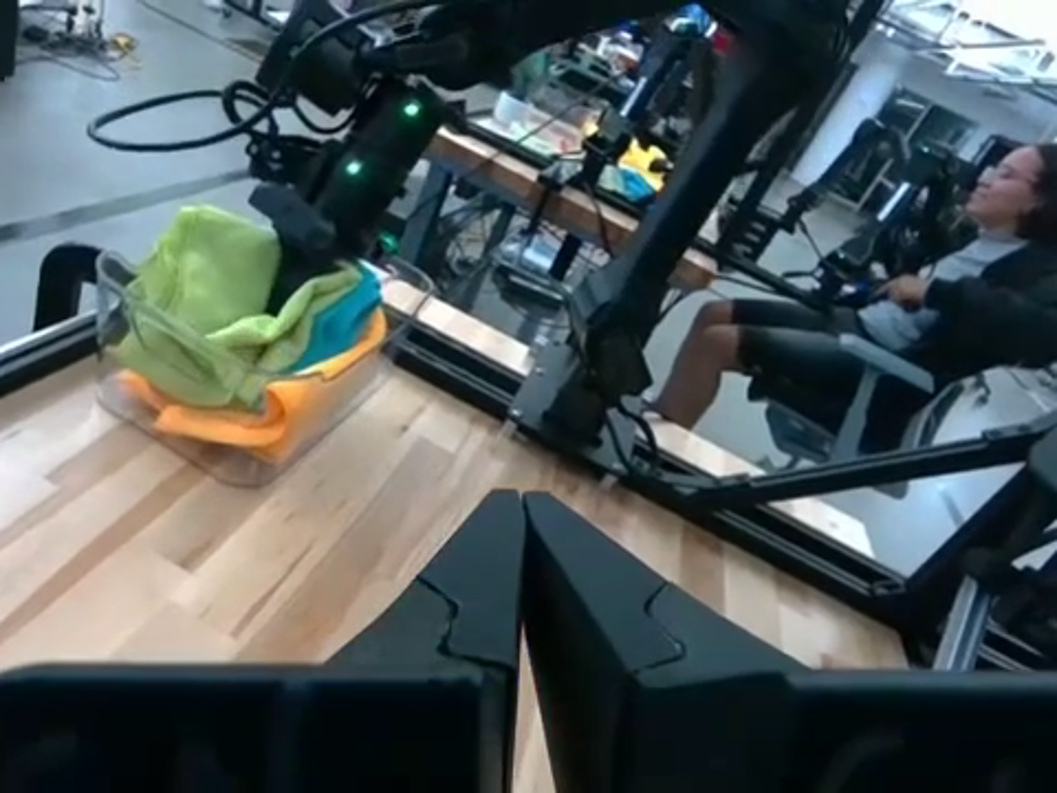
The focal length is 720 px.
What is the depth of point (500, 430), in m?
0.689
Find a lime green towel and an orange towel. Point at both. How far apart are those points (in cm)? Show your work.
Lime green towel: at (205, 344), depth ≈ 43.9 cm
Orange towel: at (313, 395), depth ≈ 48.7 cm
Difference in the image plane ≈ 6.4 cm
Depth difference = 48.7 − 43.9 = 4.8 cm
Distance = √(difference in the image plane² + depth difference²) = √(6.4² + 4.8²) = 8.0 cm
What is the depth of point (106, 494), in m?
0.445
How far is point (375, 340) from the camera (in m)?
0.565
